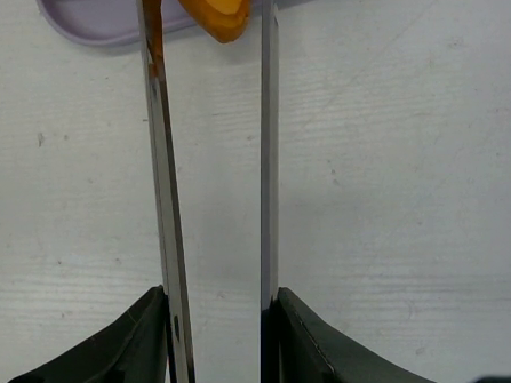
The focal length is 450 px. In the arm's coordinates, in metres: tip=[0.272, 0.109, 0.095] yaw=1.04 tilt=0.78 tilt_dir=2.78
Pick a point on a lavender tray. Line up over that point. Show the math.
Lavender tray: at (90, 9)
Going straight down, the gripper lands at: (249, 242)
Offset right in the image ≈ -0.082 m
Offset up in the image ≈ 0.119 m
Image right, in the arm's axes = (cos(yaw), sin(yaw)) = (cos(1.04), sin(1.04)) = (0.506, 0.862)
Image up, in the arm's axes = (-sin(yaw), cos(yaw)) = (-0.862, 0.506)
Move = offset right * image right + offset up * image up = -0.082 * (0.506, 0.862) + 0.119 * (-0.862, 0.506) = (-0.144, -0.010) m
Target = tip + move = (0.272, 0.109) + (-0.144, -0.010) = (0.128, 0.099) m
Distance to move = sqrt((-0.144)^2 + (-0.010)^2) = 0.144 m
Lined up before the move (within 0.02 m)? 0.144 >= 0.02, so no
